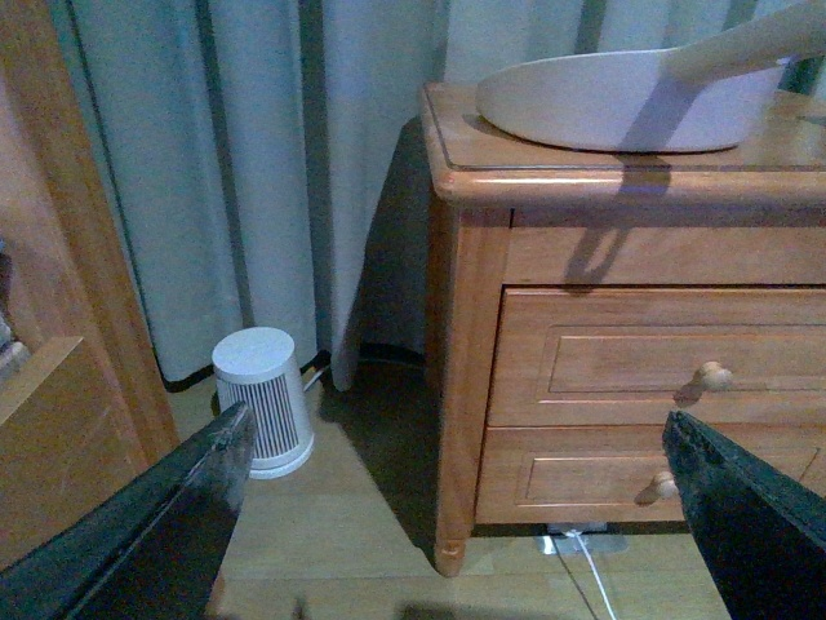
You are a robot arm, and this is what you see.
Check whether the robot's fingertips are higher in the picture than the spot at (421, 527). Yes.
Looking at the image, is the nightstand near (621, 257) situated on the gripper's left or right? From what I can see, right.
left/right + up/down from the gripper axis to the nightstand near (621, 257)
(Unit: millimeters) You'd move 148 millimeters to the right and 84 millimeters down.
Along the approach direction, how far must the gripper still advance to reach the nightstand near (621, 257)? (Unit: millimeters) Roughly 276 millimeters ahead of the tips.
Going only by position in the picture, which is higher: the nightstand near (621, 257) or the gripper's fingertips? In the picture, the nightstand near (621, 257) appears higher than the gripper's fingertips.
